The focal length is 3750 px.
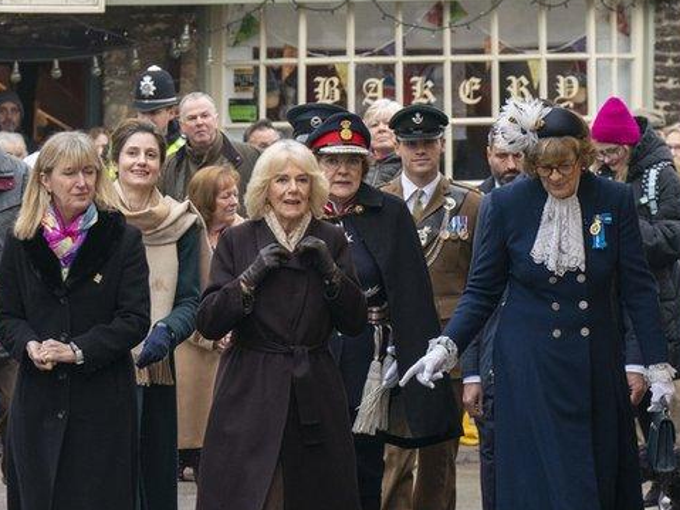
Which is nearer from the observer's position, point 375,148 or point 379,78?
point 375,148

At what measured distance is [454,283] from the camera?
53.7 feet

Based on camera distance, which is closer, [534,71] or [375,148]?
[375,148]

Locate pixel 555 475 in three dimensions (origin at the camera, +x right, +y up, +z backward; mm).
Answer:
(792, -807, -13753)

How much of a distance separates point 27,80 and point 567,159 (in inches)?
700

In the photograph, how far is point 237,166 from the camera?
20484 mm

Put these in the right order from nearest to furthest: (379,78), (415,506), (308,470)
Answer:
1. (308,470)
2. (415,506)
3. (379,78)

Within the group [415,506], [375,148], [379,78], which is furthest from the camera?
[379,78]

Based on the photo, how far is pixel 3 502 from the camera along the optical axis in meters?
20.6

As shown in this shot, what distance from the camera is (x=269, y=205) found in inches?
534

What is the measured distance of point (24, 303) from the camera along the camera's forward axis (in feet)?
44.3

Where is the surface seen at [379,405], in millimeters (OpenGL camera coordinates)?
(155, -587, -14613)

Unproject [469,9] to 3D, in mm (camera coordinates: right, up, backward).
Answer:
(1061, 2018, -30816)

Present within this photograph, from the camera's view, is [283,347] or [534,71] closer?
[283,347]

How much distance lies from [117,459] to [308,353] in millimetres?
782

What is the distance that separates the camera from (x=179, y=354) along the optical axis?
17.2 meters

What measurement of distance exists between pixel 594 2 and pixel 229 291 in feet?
58.8

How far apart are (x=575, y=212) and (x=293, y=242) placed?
1.14m

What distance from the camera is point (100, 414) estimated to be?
43.9ft

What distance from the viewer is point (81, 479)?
13.3m

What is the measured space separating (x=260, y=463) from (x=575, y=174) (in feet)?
5.68

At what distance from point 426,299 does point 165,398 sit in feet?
3.77

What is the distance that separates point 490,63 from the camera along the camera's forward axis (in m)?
31.0
